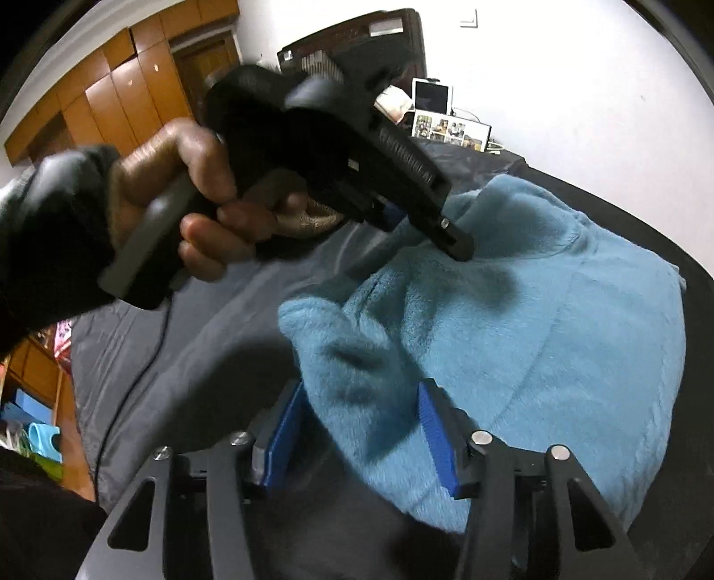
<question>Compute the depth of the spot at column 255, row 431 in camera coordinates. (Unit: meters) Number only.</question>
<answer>0.077</answer>
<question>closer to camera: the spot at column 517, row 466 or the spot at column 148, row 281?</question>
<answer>spot at column 517, row 466</answer>
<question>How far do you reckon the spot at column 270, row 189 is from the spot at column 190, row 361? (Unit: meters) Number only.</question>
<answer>0.163</answer>
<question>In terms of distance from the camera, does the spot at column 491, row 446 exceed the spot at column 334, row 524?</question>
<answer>No.</answer>
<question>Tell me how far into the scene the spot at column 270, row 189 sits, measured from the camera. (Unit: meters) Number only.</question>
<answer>0.127</answer>
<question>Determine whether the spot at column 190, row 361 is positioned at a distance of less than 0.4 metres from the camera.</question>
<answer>Yes.</answer>
